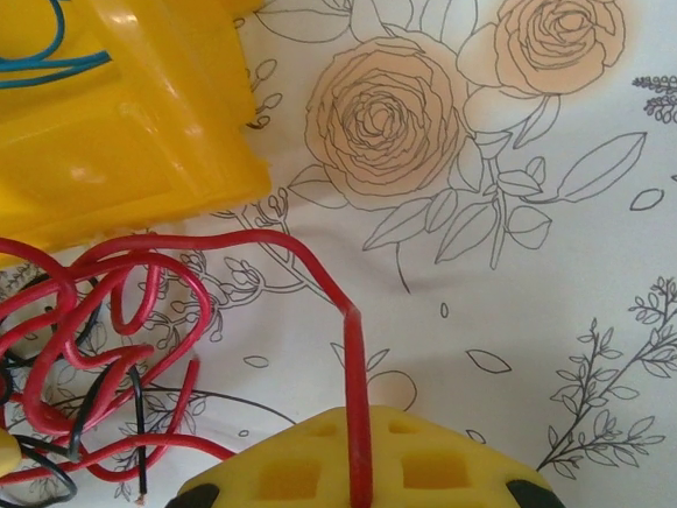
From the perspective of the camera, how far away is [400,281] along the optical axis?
107 mm

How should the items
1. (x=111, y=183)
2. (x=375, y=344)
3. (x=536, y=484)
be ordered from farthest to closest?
(x=375, y=344) > (x=111, y=183) > (x=536, y=484)

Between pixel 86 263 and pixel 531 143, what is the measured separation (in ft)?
0.321

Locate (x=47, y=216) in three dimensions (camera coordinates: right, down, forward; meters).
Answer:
(-0.061, -0.008, 0.096)

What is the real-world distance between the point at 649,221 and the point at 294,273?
80 mm

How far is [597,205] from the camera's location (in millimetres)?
94

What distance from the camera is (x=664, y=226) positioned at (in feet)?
0.295

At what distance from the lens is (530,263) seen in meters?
0.098

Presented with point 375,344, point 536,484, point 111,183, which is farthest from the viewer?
point 375,344

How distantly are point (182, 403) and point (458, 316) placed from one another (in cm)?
7.7

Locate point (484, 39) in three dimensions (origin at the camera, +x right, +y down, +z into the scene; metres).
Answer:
(0.033, -0.048, 0.100)

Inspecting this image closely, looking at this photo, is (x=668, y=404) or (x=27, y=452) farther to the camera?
(x=27, y=452)

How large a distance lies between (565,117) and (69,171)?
101 millimetres

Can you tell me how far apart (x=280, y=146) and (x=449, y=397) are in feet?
0.241

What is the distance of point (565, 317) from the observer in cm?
9.6

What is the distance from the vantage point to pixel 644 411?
3.59 inches

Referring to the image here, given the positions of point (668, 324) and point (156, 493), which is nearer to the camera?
point (668, 324)

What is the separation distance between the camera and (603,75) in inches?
3.67

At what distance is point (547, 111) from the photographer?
0.097m

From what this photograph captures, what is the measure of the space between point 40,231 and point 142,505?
8.3cm

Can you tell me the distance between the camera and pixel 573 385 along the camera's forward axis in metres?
0.095

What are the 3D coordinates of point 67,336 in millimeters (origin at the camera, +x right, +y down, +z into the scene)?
(-56, 17, 95)
